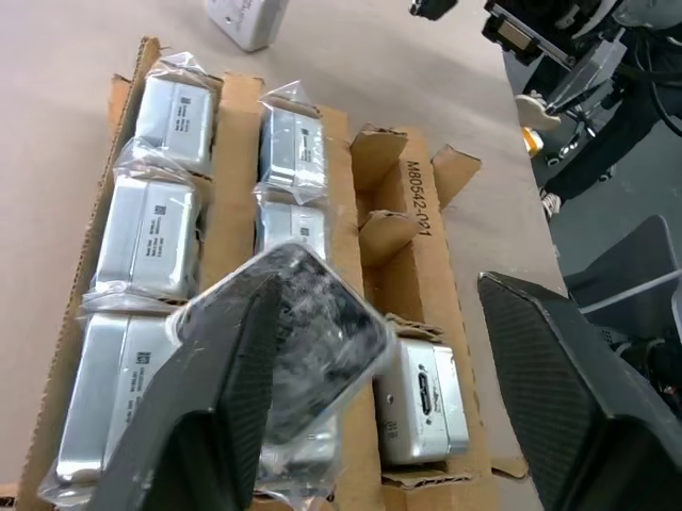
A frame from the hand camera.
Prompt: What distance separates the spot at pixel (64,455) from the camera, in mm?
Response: About 93 millimetres from the camera.

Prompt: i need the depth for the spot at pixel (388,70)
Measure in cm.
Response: 29.7 centimetres.

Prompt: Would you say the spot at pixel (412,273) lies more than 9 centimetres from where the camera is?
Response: yes

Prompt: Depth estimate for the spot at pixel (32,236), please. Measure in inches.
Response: It's 5.9 inches away.

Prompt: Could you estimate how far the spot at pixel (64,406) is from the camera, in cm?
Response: 10.1 centimetres.

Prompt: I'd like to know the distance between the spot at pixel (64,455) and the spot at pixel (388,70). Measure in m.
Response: approx 0.287 metres

